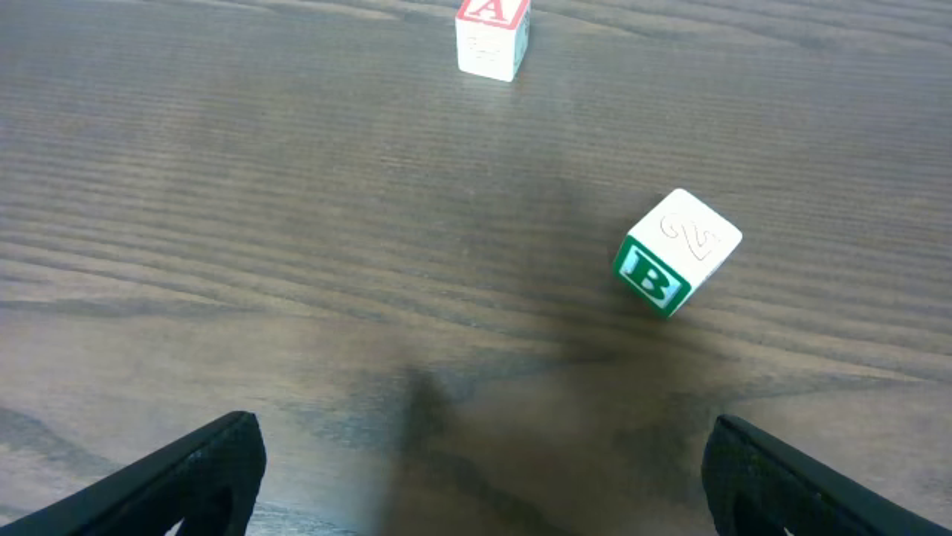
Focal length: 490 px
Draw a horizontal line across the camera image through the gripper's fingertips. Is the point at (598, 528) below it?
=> Yes.
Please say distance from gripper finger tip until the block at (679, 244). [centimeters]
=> Approx. 11.3 cm.
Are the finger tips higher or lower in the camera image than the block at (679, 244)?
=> Lower.
